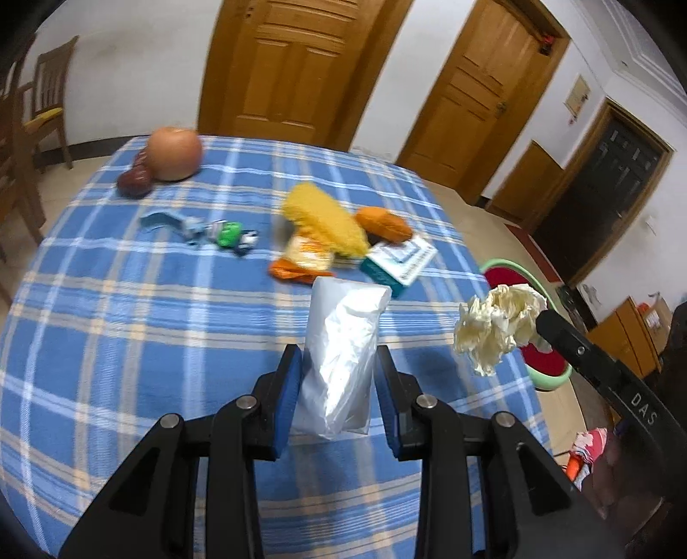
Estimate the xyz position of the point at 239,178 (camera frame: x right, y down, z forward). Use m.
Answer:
(-0.123, -0.130, 0.289)

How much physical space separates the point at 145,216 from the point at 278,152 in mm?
238

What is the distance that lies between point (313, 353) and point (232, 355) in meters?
0.089

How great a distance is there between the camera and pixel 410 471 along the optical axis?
0.474ft

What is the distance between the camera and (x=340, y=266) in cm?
24.6

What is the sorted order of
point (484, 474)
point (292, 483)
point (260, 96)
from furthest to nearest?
point (260, 96) → point (292, 483) → point (484, 474)

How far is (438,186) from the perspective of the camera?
82.79 inches

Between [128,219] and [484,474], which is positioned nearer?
[484,474]

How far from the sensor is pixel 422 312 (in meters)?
0.244

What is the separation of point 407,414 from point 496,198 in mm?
2681

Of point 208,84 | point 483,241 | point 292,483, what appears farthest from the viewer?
point 483,241

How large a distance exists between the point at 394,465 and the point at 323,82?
1.840 m

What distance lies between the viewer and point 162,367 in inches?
5.38

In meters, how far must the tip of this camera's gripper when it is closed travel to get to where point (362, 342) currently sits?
0.035

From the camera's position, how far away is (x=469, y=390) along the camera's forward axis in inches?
7.95

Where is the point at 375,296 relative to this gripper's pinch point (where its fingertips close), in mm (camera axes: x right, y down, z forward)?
(15, -30, -23)

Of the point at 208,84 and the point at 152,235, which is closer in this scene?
the point at 152,235

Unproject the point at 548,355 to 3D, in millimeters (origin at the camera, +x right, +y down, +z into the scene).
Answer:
(385, 131, 364)

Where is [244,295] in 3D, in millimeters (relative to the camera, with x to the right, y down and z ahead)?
(-74, 8, 193)

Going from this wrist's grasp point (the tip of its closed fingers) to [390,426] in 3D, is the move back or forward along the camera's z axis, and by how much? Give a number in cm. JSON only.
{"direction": "back", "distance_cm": 5.4}

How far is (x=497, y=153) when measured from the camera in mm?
1766

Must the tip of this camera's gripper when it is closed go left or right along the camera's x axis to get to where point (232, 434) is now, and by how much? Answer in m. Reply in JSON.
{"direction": "left", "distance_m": 0.030}

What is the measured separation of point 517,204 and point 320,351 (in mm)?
2946

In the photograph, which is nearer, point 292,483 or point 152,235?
point 292,483

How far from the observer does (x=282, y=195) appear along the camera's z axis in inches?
11.44

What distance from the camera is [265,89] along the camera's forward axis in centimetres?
128.0

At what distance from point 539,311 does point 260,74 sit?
179.4 centimetres
